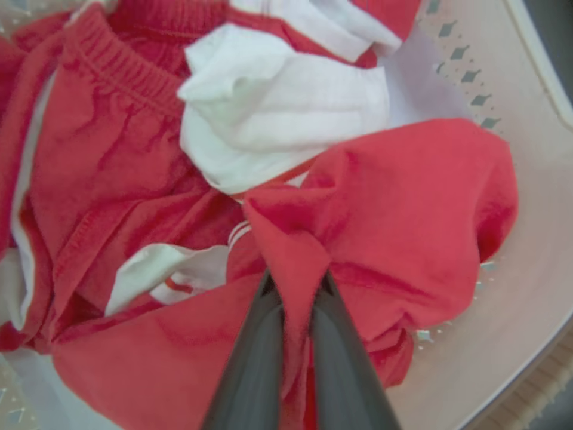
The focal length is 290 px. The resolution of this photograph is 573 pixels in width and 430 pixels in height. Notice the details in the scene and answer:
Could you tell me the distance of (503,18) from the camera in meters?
0.117

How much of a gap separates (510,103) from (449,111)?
0.032 metres

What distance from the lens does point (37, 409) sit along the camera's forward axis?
145 mm

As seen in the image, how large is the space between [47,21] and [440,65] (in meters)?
0.184

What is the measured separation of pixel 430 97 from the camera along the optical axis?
164 millimetres

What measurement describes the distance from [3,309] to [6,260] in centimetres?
2.6

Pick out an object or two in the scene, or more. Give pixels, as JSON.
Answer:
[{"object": "red clothing", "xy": [398, 196]}]

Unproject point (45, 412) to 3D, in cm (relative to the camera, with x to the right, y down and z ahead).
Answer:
(-13.1, 10.7, 14.7)

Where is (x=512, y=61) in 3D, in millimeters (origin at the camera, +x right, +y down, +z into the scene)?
(97, -66, 122)

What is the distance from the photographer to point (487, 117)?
0.142 m

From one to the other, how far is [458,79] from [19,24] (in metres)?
0.202

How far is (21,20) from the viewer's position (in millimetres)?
121

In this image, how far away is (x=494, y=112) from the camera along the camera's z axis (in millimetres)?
139

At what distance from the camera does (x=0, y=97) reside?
4.67 inches

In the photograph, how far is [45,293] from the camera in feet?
0.436
